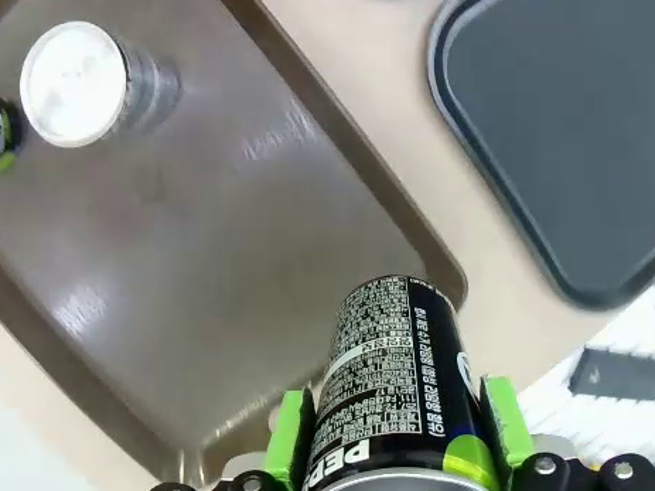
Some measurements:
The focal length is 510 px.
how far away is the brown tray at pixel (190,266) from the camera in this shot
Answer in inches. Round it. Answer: roughly 14 inches
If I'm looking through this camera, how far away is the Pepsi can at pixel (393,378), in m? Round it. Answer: roughly 0.11 meters
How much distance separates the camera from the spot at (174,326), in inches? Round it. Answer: roughly 14 inches
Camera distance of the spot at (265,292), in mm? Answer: roughly 353 millimeters
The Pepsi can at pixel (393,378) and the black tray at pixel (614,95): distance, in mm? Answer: roughly 321 millimeters
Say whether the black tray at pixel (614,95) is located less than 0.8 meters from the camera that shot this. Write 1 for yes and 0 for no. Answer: 1
